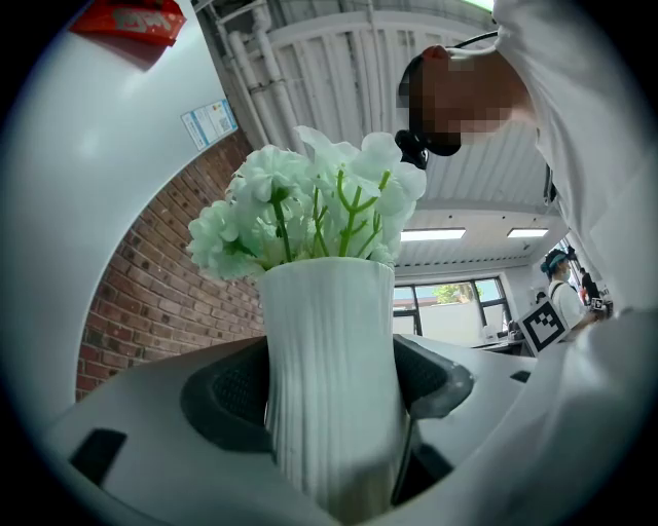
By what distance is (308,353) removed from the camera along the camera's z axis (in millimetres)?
70

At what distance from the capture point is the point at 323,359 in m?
0.069

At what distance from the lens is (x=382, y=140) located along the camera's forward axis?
85 mm

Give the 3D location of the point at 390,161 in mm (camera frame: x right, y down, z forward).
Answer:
(40, -65, 89)

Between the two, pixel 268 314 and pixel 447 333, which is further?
pixel 447 333

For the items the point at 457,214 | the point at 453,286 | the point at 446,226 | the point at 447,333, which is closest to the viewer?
the point at 457,214

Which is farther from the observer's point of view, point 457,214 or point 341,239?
point 457,214

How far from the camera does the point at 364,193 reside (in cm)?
9.0

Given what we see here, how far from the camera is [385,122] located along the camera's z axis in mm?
1123

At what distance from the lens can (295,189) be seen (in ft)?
0.298

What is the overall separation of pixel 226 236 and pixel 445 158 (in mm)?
2175

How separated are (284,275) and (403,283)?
380.8 centimetres

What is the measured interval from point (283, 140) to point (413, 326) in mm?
3842

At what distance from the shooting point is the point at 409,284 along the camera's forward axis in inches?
135.21

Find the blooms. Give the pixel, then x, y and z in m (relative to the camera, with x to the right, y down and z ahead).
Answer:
(309, 211), at (-0.012, -0.031, 0.094)

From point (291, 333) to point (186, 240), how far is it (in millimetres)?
898

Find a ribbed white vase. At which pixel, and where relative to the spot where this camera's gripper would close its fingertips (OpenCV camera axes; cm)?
(331, 371), offset (-0.7, 0.2, -4.2)

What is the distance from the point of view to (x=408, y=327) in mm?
3038

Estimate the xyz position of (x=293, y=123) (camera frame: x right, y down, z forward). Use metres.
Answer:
(-0.272, -1.023, 0.923)
